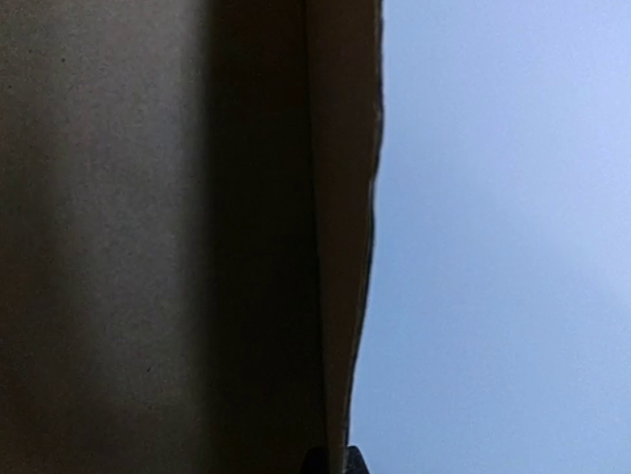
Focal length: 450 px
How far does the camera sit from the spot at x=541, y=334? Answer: 58.4 cm.
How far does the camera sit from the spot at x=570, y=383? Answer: 58.5 cm.
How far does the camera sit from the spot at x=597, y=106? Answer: 49.1 cm.
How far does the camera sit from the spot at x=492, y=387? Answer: 62.5 cm.
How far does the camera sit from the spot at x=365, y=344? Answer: 67.2 cm.
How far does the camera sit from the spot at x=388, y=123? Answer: 58.4 cm.
